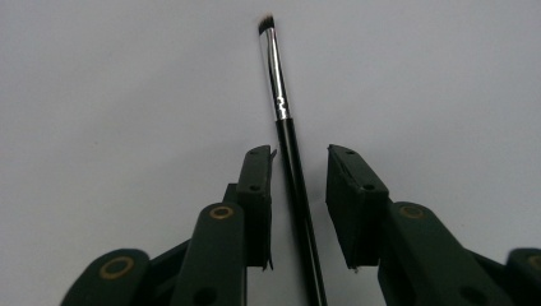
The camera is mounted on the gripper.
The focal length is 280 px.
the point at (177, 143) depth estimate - 0.121 metres
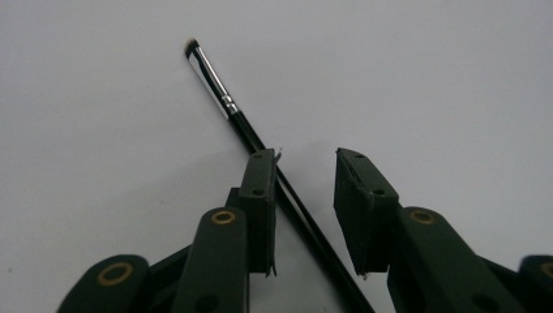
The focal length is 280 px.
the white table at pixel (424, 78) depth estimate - 0.155 metres
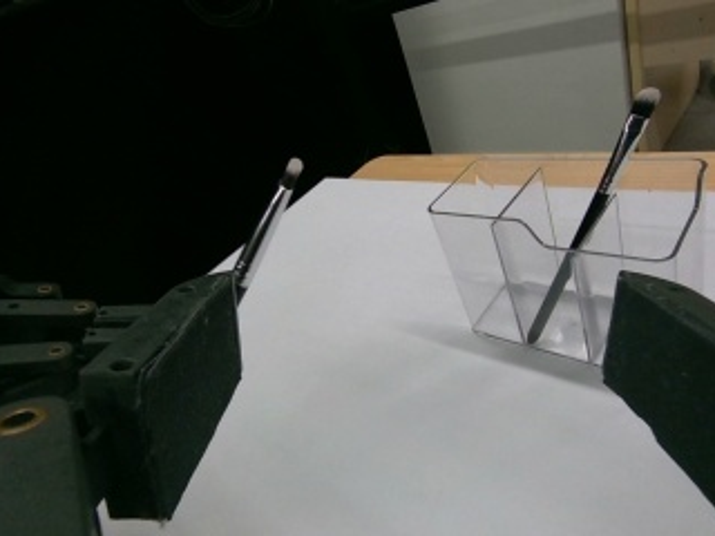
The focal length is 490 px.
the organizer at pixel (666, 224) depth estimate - 0.242 metres
